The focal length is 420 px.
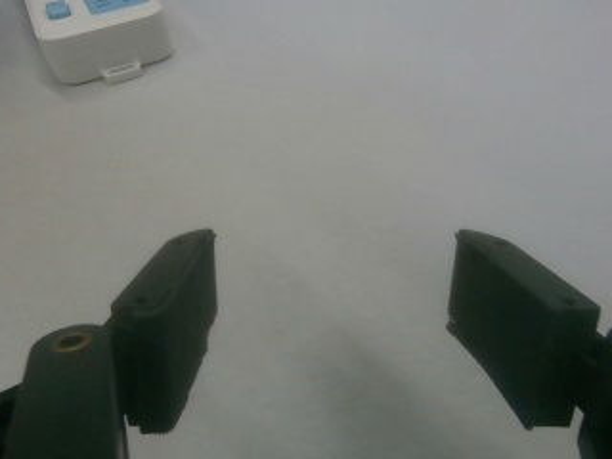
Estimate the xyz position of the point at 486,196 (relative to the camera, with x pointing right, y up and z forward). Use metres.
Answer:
(0.079, 0.015, 0.184)

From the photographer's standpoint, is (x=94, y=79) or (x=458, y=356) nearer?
(x=458, y=356)

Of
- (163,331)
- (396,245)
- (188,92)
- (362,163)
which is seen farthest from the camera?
(188,92)

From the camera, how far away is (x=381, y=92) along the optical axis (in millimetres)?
227

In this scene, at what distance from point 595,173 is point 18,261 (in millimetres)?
253

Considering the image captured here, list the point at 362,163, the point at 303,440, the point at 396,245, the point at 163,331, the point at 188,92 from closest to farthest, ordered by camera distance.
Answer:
the point at 163,331
the point at 303,440
the point at 396,245
the point at 362,163
the point at 188,92

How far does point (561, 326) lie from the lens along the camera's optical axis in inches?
2.73

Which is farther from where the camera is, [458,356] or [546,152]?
[546,152]

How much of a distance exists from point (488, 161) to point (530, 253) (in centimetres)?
5.1

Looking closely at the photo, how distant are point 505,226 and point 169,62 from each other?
20.5 cm

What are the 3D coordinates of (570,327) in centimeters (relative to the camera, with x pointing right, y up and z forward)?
(4.4, -1.6, 6.9)

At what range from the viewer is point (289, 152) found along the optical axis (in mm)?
199

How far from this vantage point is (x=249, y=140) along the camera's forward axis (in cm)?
20.4

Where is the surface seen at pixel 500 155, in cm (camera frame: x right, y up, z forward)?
(9.2, 3.5, 19.9)

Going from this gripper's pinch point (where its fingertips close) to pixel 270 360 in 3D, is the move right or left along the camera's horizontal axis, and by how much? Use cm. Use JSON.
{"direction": "left", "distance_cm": 1.8}

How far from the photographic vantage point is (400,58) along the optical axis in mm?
248

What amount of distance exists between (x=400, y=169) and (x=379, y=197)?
21mm

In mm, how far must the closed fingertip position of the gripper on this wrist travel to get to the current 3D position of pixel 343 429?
55

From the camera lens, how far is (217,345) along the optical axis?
143 millimetres

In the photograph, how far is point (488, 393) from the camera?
13.4cm

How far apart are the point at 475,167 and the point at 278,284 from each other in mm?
108

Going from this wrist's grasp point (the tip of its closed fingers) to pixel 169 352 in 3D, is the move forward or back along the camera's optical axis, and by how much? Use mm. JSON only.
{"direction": "back", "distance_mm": 42}

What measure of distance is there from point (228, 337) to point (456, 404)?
0.255 feet

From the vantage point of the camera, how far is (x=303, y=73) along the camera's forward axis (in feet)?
0.78

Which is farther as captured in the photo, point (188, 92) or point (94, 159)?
point (188, 92)

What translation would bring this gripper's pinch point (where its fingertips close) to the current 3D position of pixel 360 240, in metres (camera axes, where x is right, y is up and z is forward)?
(0.016, 0.004, 0.057)

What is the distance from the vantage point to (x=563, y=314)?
69 mm
